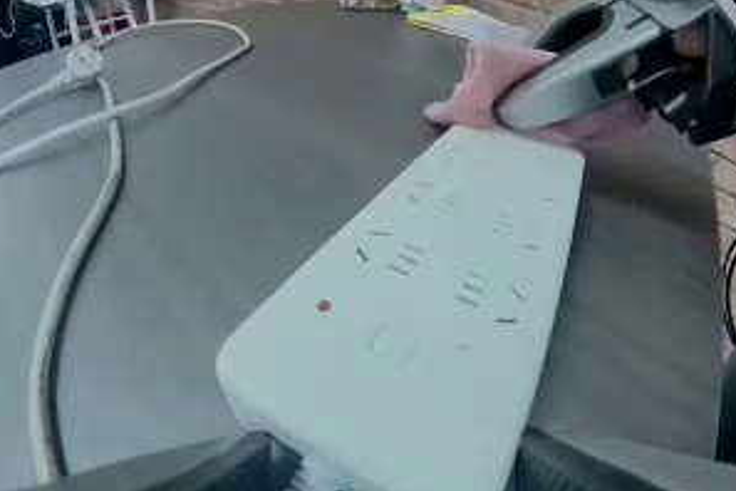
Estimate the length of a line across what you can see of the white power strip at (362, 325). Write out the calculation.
Real size ≈ 8.6 cm
Edges: (266, 302), (540, 370)
Size in the image = √((540 − 266)² + (370 − 302)²) = 282 px
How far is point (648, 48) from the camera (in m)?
0.16
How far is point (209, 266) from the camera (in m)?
0.16
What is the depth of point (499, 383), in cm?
10.1
